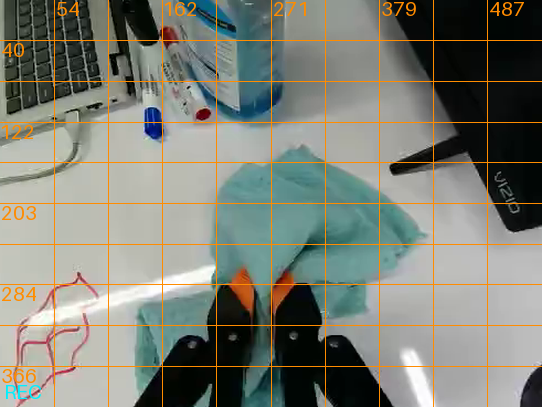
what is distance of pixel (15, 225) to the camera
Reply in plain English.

Somewhere near 23.9 centimeters.

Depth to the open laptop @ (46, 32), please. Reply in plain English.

Its depth is about 30.0 centimeters.

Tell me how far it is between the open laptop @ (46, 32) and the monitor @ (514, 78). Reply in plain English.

I'd say 44.4 centimeters.

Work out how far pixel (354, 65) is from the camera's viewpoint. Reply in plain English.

Approximately 31.0 centimeters.

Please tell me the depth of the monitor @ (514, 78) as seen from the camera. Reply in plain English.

Depth: 18.3 centimeters.

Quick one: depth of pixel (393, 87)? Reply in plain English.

Roughly 30.0 centimeters.

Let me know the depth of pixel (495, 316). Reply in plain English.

About 22.0 centimeters from the camera.

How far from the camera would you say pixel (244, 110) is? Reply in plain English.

26.1 centimeters from the camera.

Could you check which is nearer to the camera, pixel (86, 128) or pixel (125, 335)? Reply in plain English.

Going with pixel (125, 335).

